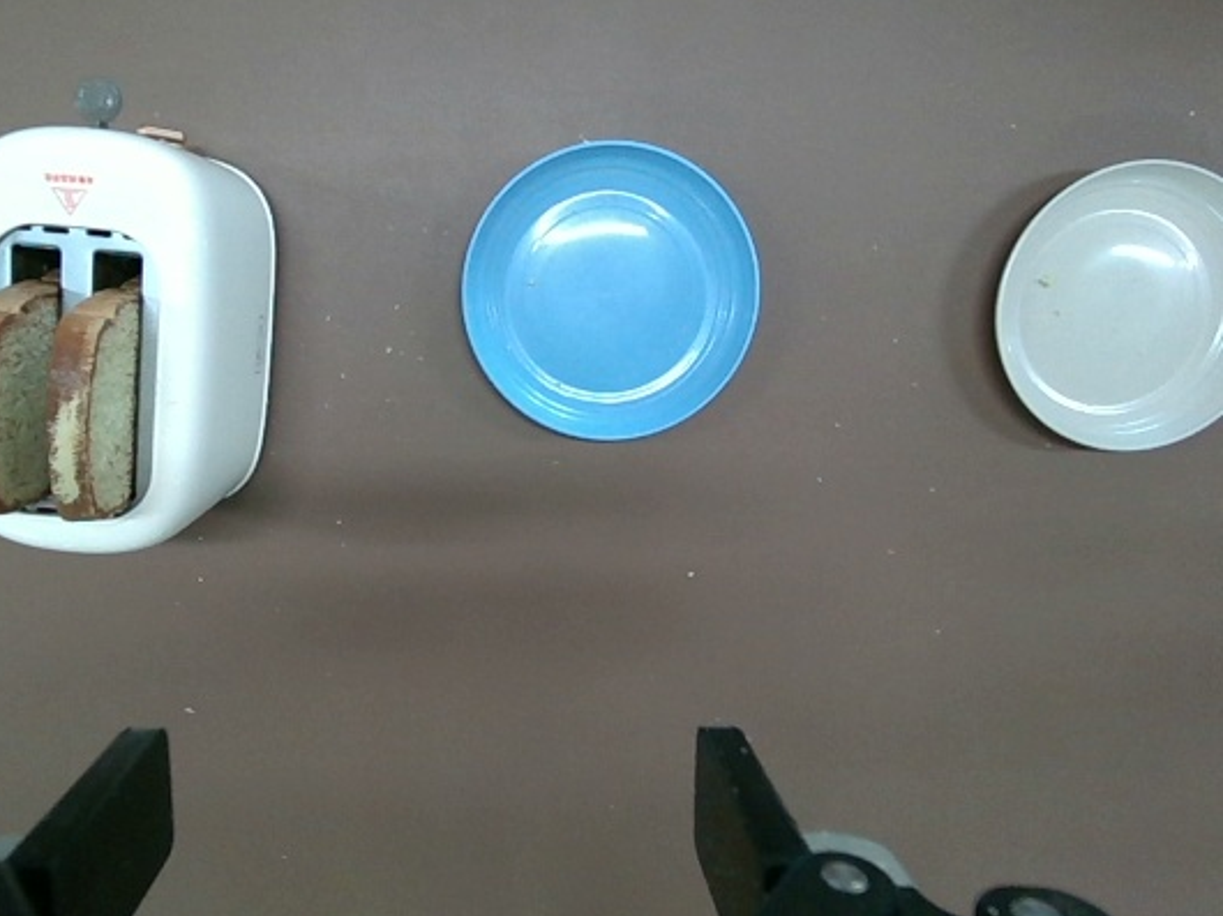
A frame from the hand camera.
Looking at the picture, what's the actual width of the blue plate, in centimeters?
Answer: 19.7 cm
